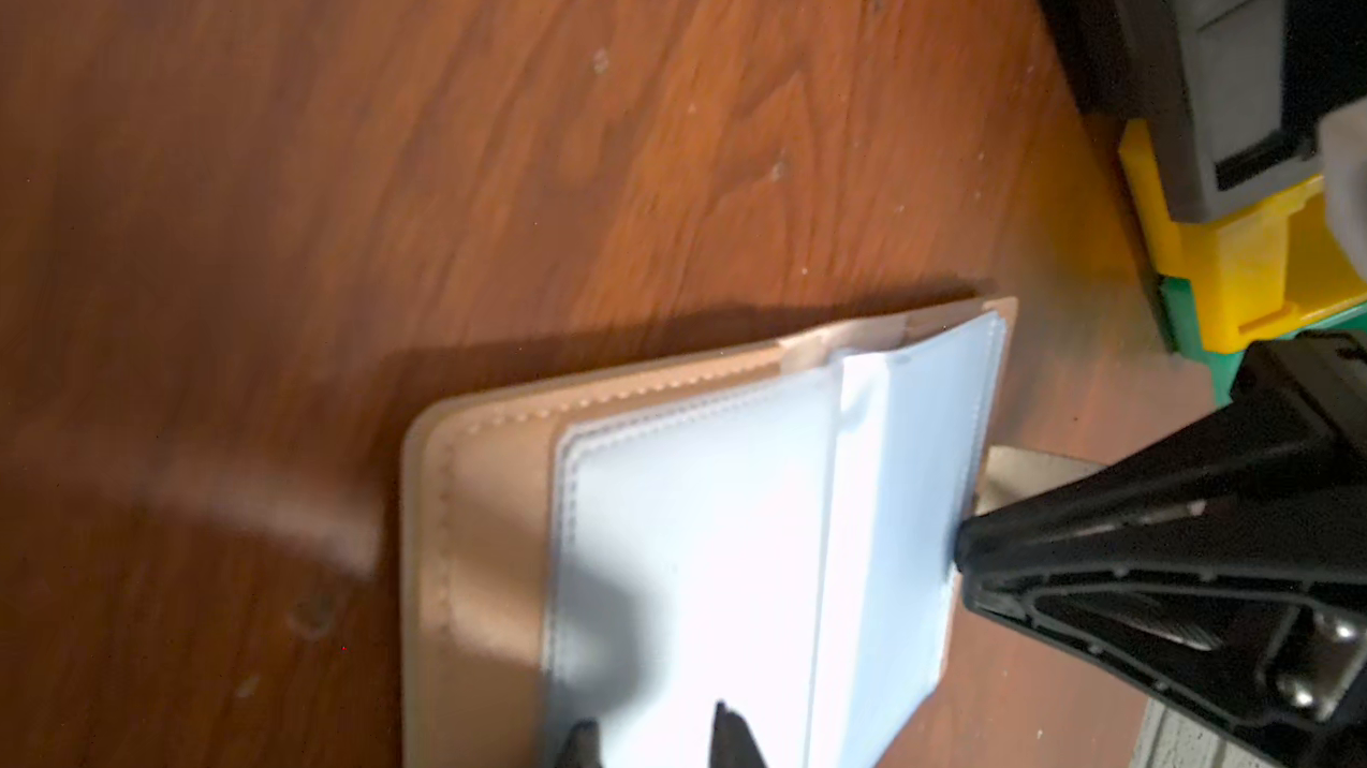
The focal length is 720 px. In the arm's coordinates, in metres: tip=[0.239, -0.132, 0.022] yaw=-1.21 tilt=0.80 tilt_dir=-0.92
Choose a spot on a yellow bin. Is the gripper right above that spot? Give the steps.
Yellow bin: pixel (1269, 272)
Spot straight below the gripper: (601, 709)
Offset right in the picture ≈ 0.254 m
Offset up in the picture ≈ 0.031 m
Picture right, in the arm's axes = (cos(yaw), sin(yaw)) = (cos(-1.21), sin(-1.21)) = (0.353, -0.936)
Picture up, in the arm's axes = (-sin(yaw), cos(yaw)) = (0.936, 0.353)
Move = offset right × picture right + offset up × picture up = 0.254 × (0.353, -0.936) + 0.031 × (0.936, 0.353) = (0.119, -0.227) m
Goal = tip + move = (0.239, -0.132) + (0.119, -0.227) = (0.358, -0.359) m
Length of the move = √(0.119² + (-0.227)²) = 0.256 m
Lined up (within 0.02 m)? 0.256 ≥ 0.02, so no
